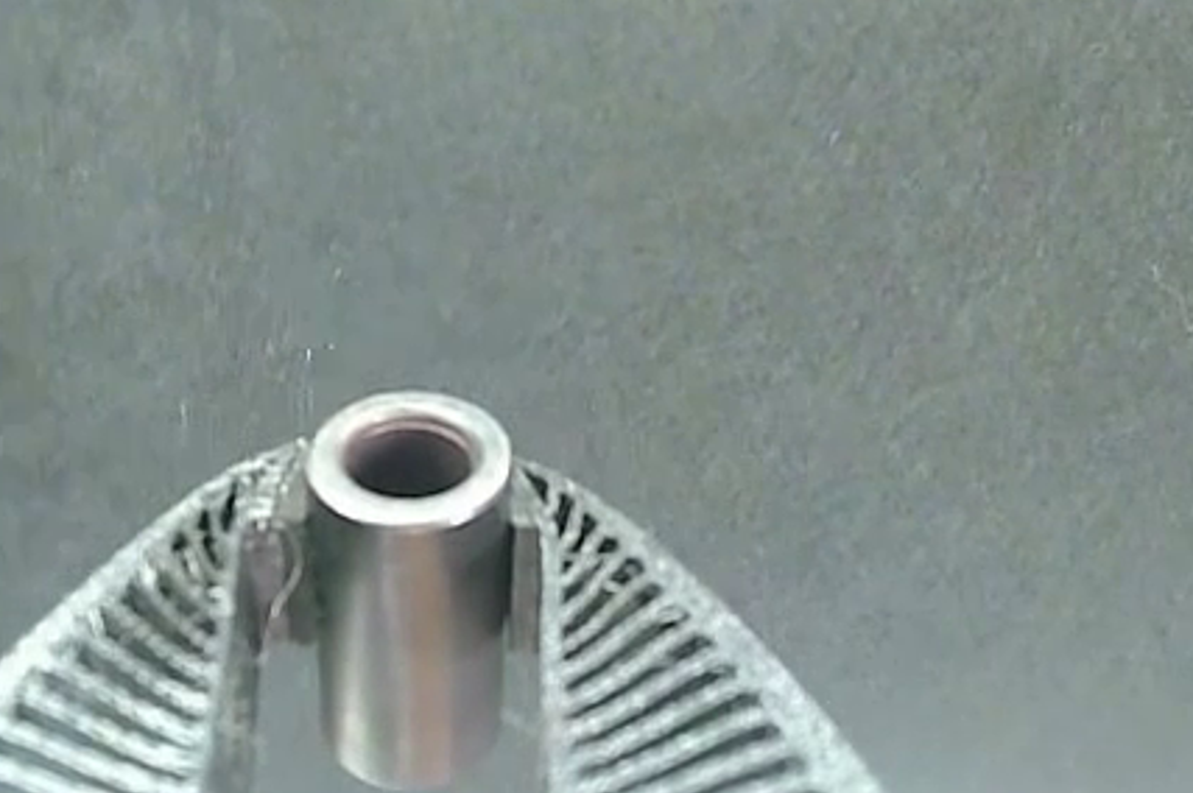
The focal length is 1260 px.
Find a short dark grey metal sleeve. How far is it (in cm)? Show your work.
Position in the image: (409, 470)
Endpoints: (407, 395), (407, 788)
Size in the image = 788 - 395 = 393 px
Actual size ≈ 4.3 cm
Distance = focal length * actual size / size in the image = 1260 * 4.3 / 393 = 13.8 cm
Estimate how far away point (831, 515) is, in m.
0.29
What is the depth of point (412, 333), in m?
0.27
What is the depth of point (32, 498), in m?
0.24
